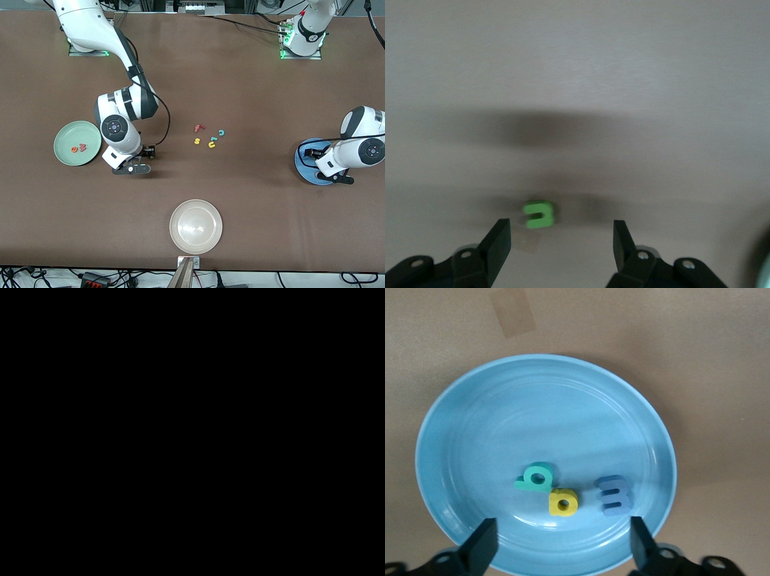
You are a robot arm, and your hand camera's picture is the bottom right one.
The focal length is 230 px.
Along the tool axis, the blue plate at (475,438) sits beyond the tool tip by 0.026 m.
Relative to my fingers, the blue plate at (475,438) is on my left.
